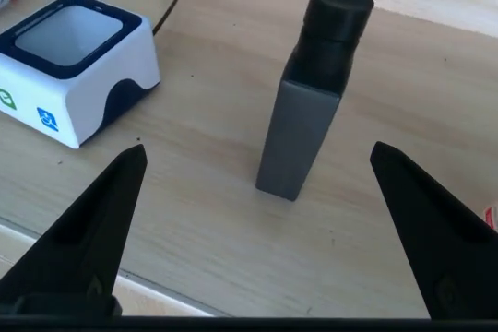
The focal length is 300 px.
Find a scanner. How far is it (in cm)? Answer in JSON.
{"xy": [65, 73], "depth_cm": 20.5}
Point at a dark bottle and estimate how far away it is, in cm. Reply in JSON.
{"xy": [300, 138], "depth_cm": 16.9}
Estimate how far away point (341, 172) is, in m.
0.249
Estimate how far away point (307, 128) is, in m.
0.161
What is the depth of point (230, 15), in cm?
40.7
